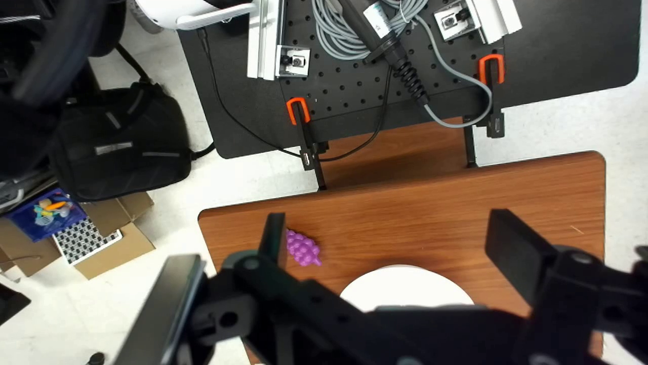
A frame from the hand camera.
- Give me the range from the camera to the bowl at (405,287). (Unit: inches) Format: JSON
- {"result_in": 22.2}
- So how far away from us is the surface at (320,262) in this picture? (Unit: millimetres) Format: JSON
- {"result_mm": 577}
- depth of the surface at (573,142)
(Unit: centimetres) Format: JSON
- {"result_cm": 120.6}
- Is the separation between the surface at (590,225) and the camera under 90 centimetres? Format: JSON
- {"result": true}
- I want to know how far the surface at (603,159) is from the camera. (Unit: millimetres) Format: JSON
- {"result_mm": 480}
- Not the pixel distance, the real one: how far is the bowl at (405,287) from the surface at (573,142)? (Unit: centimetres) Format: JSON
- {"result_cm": 98.3}
